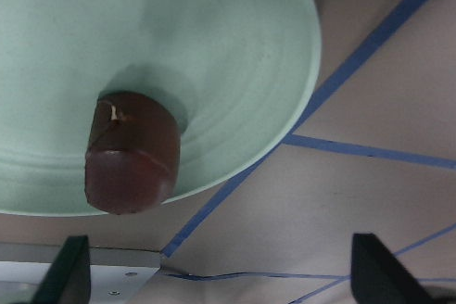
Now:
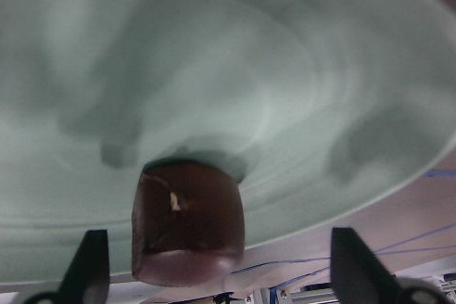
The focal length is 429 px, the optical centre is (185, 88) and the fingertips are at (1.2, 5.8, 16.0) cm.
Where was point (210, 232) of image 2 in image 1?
[142, 141]
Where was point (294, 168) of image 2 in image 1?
[226, 115]
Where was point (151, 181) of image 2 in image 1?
[101, 103]
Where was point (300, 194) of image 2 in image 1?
[232, 139]
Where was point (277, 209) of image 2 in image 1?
[216, 154]
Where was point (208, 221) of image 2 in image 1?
[140, 131]
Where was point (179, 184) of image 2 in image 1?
[121, 104]
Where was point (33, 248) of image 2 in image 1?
[9, 182]
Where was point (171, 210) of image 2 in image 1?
[110, 119]
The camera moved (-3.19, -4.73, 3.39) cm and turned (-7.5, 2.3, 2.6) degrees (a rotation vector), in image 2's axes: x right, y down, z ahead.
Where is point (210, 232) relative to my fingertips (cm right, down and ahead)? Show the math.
In image 1: (142, 141)
Lens distortion: small
With the camera's turn undone = (142, 141) rotated by (7.5, -2.3, -2.6) degrees = (126, 87)
Parallax in y = 87 − 232 = -145 px
Pixels from centre = 87 − 88 = -1 px
Depth = (focal length × move down − pixels from centre × move ahead) ÷ parallax = (429 × (-4.73) − (-1) × 3.39) ÷ (-145) = (-2029.17 − (-3.39)) ÷ (-145) = -2025.78 ÷ (-145) = 14.0 cm
Right of the camera = (x − centre x) × depth ÷ focal length = (210 − 185) × 14.0 ÷ 429 = 0.8 cm
Down from the camera = (y − centre y) × depth ÷ focal length = (232 − 88) × 14.0 ÷ 429 = 4.7 cm
Offset = (right, down, depth) − fingertips = (0.8, 4.7, 14.0) − (1.2, 5.8, 16.0) = (-0.4, -1.1, -2.0) cm
Would the fingertips close on that exact spot? maybe
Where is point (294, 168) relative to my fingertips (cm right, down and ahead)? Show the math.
In image 1: (226, 115)
Lens distortion: small
With the camera's turn undone = (226, 115) rotated by (7.5, -2.3, -2.6) degrees = (209, 57)
Parallax in y = 57 − 168 = -111 px
Pixels from centre = 57 − 88 = -31 px
Depth = (focal length × move down − pixels from centre × move ahead) ÷ parallax = (429 × (-4.73) − (-31) × 3.39) ÷ (-111) = (-2029.17 − (-105.09)) ÷ (-111) = -1924.08 ÷ (-111) = 17.3 cm
Right of the camera = (x − centre x) × depth ÷ focal length = (294 − 185) × 17.3 ÷ 429 = 4.4 cm
Down from the camera = (y − centre y) × depth ÷ focal length = (168 − 88) × 17.3 ÷ 429 = 3.2 cm
Offset = (right, down, depth) − fingertips = (4.4, 3.2, 17.3) − (1.2, 5.8, 16.0) = (3.2, -2.6, 1.3) cm
Would the fingertips close on that exact spot? no
